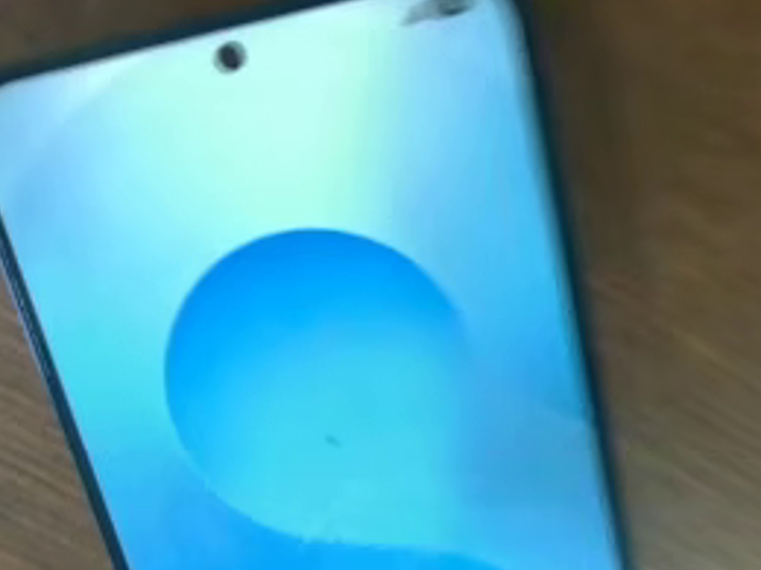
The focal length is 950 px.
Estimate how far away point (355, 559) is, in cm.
14.4
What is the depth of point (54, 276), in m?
0.131
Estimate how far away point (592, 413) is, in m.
0.142
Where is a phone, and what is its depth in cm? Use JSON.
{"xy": [267, 182], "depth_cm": 12.8}
